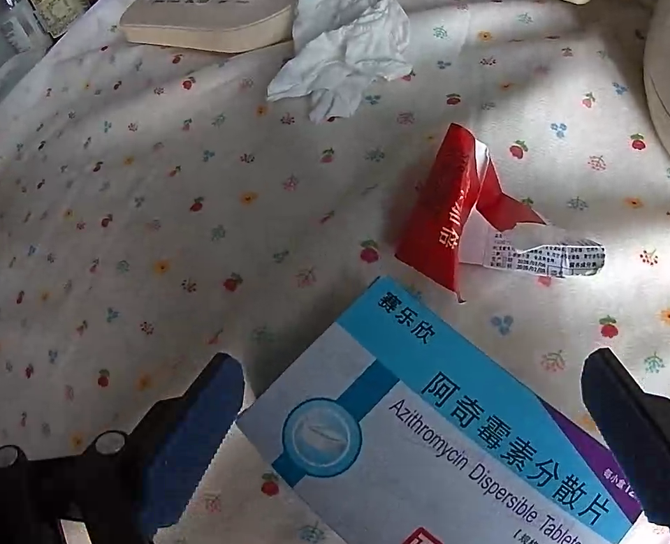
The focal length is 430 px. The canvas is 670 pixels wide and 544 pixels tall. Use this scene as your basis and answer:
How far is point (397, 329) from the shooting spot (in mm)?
119

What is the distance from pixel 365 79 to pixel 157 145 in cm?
11.7

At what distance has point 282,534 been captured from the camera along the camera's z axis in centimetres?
12.3

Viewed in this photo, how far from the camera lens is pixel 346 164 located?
0.578ft

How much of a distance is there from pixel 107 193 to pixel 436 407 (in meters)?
0.198

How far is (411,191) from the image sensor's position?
15.6 centimetres

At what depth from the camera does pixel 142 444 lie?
7.7cm

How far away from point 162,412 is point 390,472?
59 mm

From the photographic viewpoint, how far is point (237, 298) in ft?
0.533

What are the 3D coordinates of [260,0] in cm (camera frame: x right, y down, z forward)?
(-5.0, -15.4, 21.1)

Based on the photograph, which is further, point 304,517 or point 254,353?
point 254,353

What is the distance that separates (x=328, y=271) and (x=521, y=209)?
0.075 m

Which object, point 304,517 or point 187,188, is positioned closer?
point 304,517

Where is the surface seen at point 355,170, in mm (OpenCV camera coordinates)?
(8, -42, 174)

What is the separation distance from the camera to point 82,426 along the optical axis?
15.5cm

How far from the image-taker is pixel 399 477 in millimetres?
103

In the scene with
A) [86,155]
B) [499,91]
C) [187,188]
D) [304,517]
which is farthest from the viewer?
[86,155]

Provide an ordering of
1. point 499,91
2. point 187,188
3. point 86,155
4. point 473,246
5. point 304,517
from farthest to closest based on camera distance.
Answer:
point 86,155 > point 187,188 > point 499,91 > point 473,246 > point 304,517

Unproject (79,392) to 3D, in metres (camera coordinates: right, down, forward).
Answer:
(-0.116, 0.055, 0.162)

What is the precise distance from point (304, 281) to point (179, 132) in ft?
0.402

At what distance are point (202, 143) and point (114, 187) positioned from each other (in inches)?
2.23

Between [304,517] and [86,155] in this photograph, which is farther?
[86,155]

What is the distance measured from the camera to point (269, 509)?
12.8cm
